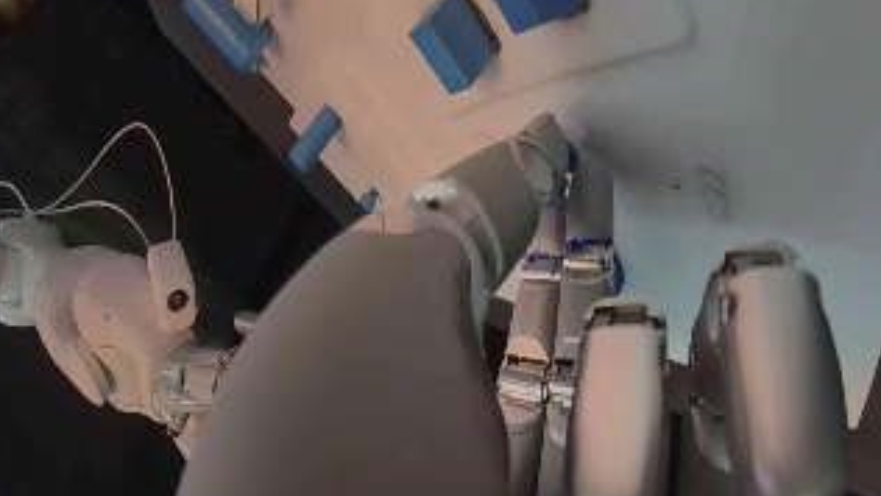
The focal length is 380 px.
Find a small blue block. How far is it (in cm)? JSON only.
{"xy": [450, 37], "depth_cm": 10.1}
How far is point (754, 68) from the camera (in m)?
0.07
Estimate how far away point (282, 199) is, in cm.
89.7
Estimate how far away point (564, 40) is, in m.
0.09
